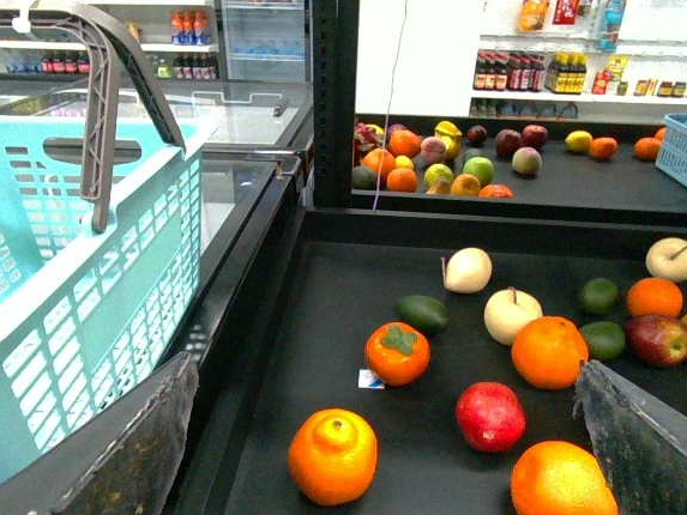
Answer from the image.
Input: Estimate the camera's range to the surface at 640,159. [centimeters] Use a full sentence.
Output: From where the picture was taken, the surface at 640,159 is about 153.8 cm away.
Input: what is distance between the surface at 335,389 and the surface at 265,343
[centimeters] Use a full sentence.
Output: Taking depth into account, the surface at 335,389 and the surface at 265,343 are 11.4 cm apart.
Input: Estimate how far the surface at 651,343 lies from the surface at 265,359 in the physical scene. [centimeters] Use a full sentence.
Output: The surface at 265,359 and the surface at 651,343 are 55.1 cm apart.
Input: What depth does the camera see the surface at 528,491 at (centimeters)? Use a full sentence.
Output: The surface at 528,491 is at a depth of 45.9 cm.
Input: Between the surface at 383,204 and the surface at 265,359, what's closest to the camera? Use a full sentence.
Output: Checking the surface at 383,204 against the surface at 265,359, the one with less depth is the surface at 265,359.
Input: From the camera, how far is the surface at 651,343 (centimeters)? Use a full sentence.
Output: From the viewpoint of this photo, the surface at 651,343 is 67.6 cm away.
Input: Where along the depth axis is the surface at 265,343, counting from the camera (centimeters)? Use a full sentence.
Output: The z-distance from the camera to the surface at 265,343 is 65.4 cm.
